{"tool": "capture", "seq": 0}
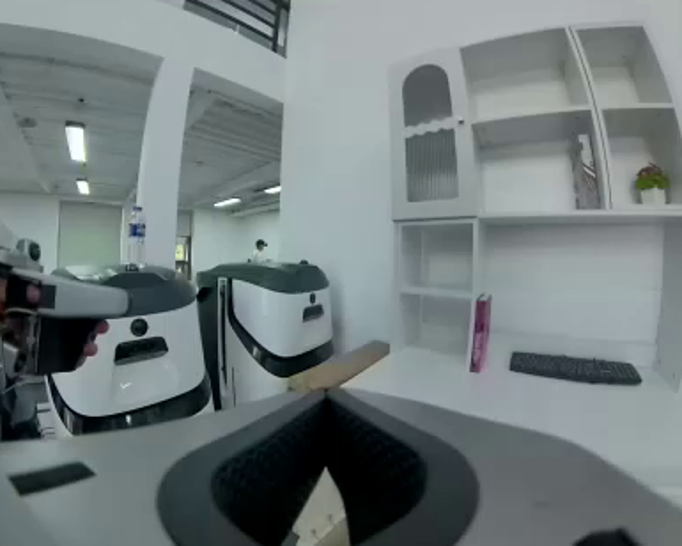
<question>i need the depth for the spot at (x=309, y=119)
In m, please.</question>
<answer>1.77</answer>
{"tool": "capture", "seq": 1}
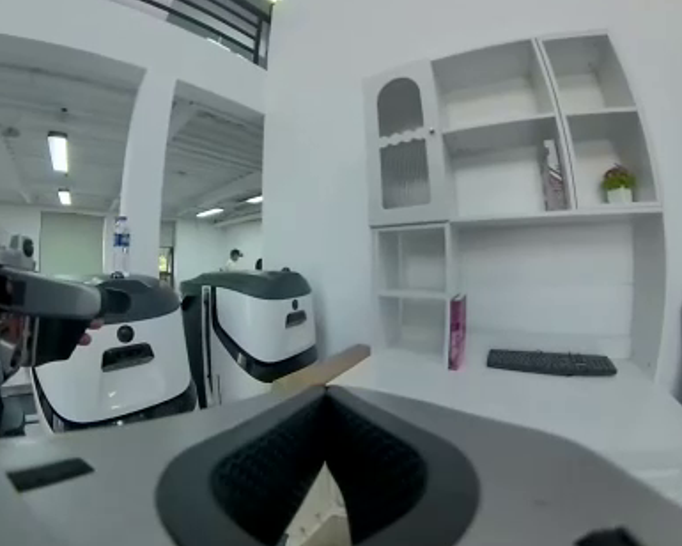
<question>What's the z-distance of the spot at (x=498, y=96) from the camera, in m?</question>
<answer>0.96</answer>
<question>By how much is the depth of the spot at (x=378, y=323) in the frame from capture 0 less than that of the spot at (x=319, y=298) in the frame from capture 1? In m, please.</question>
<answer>0.23</answer>
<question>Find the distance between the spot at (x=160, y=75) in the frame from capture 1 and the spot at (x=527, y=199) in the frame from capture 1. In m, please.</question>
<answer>2.29</answer>
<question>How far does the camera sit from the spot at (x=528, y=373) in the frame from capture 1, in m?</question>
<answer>0.81</answer>
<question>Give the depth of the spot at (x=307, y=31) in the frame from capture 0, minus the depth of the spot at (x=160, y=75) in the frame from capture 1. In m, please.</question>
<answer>0.44</answer>
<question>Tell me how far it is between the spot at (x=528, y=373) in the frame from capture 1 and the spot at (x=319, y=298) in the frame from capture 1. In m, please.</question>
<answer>1.21</answer>
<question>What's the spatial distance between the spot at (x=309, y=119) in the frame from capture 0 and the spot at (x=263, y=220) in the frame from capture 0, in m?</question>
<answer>3.31</answer>
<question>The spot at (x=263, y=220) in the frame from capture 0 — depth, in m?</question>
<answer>4.83</answer>
